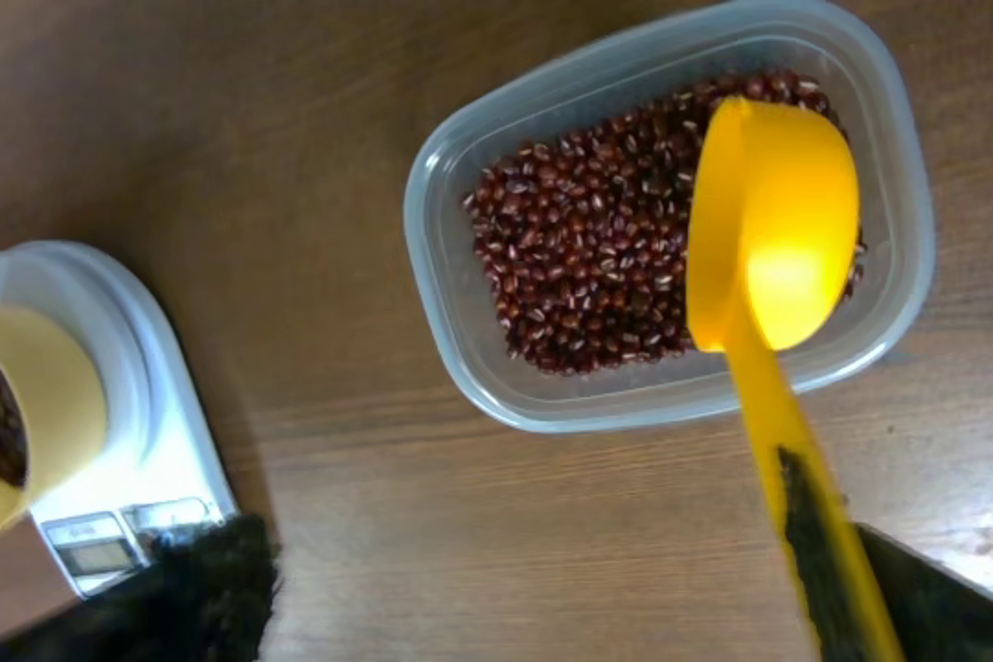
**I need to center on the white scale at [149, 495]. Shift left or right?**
left

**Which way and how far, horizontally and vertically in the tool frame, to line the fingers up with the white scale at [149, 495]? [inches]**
left 9.4 inches; down 6.3 inches

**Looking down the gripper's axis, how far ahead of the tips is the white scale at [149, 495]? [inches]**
~7.9 inches

